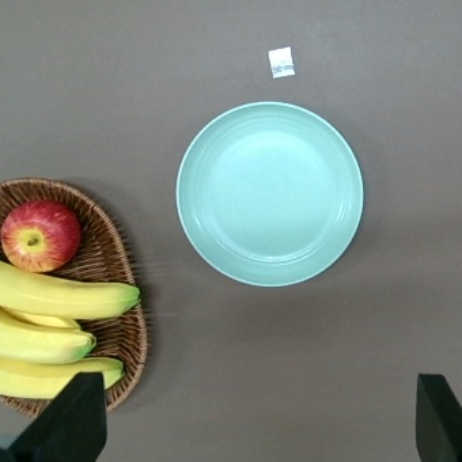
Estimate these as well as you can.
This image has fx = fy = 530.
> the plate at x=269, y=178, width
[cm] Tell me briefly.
The plate at x=269, y=178 has a width of 19.7 cm.
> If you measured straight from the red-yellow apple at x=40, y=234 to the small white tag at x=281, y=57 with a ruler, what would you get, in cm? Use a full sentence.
A string stretched from the red-yellow apple at x=40, y=234 to the small white tag at x=281, y=57 would measure 30.8 cm.
